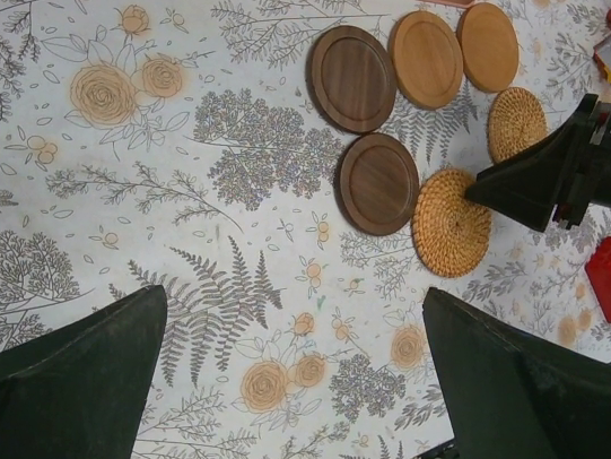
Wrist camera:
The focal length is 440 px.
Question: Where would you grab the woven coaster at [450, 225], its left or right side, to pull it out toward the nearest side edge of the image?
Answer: right

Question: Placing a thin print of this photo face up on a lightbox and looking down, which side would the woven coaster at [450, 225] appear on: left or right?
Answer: right

